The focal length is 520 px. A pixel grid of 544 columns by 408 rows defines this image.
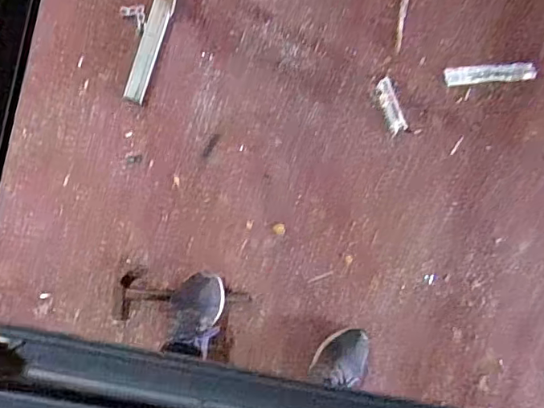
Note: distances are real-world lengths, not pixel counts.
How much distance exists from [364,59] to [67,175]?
69.7 cm

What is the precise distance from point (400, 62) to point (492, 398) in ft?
2.680

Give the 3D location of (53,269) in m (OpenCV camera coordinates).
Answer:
(-0.475, 0.142, 1.138)

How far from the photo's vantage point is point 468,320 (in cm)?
122.2

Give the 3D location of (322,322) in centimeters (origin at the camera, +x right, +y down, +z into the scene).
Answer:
(11.6, 27.1, 119.7)

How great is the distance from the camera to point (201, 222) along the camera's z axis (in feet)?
3.798

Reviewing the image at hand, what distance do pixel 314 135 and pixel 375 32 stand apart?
26.6 centimetres

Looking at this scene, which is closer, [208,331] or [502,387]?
[208,331]

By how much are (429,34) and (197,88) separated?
533mm

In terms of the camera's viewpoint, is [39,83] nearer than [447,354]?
Yes

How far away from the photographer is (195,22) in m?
1.121

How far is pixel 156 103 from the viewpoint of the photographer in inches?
44.47

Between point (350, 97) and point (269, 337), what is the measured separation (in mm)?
570

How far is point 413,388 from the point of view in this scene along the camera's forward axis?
1.211 meters

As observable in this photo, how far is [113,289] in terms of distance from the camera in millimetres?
1150

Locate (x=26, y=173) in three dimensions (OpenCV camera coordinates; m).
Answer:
(-0.520, -0.065, 1.108)

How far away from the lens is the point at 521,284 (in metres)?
1.215

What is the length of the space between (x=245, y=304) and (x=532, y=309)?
26.43 inches

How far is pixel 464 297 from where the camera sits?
121.5 cm

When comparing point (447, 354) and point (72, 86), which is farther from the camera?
point (447, 354)

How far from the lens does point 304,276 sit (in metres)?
1.190
